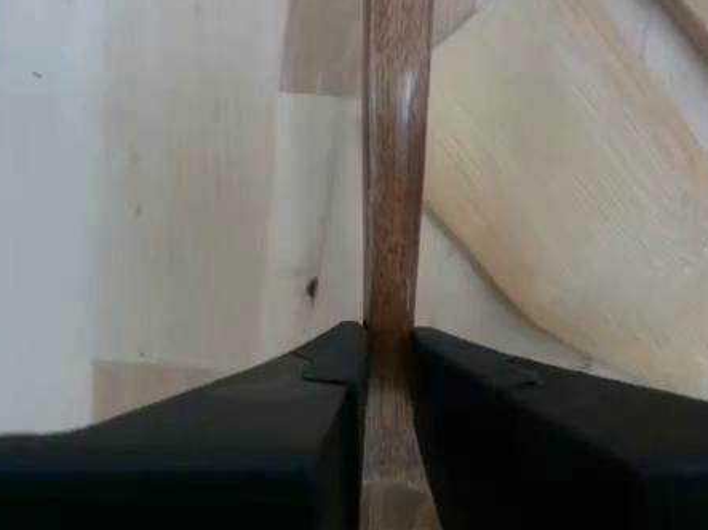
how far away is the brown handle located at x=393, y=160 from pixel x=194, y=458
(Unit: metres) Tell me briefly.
0.075 meters
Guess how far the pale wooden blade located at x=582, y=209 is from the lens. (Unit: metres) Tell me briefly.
Approximately 0.135 meters.
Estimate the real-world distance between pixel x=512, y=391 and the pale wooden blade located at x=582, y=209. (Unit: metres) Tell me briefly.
Somewhere around 0.089 meters.
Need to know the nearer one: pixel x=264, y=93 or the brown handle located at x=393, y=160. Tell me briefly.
Should be the brown handle located at x=393, y=160.
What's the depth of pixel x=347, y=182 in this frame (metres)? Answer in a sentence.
It's roughly 0.132 meters from the lens.
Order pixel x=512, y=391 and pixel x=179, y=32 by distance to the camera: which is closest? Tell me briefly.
pixel x=512, y=391
